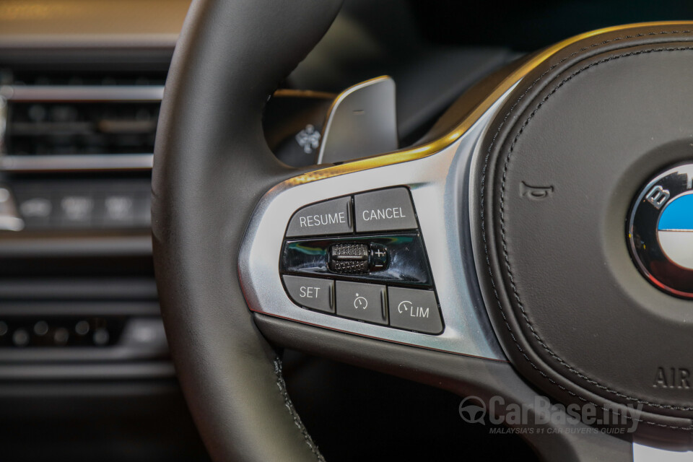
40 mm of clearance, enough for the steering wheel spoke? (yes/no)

no

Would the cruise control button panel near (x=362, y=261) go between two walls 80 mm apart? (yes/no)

yes

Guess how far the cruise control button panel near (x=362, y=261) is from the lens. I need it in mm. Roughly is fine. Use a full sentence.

From the lens, the cruise control button panel near (x=362, y=261) is about 300 mm away.

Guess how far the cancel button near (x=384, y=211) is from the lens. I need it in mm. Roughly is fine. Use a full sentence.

The distance between the camera and the cancel button near (x=384, y=211) comes out to 301 mm.

